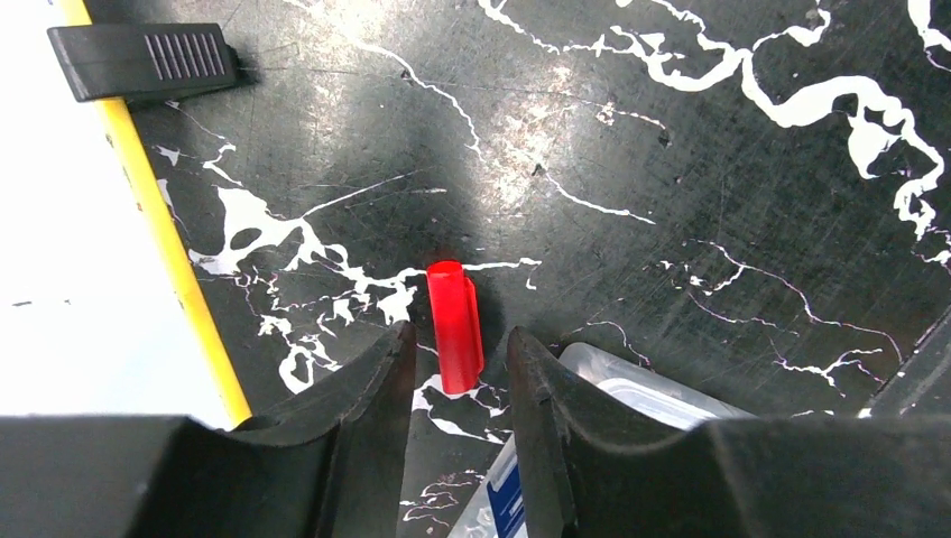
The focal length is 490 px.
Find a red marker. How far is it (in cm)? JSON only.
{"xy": [450, 285], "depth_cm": 14.2}
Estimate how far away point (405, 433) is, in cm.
12.2
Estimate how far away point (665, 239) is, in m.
0.16
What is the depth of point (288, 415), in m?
0.08
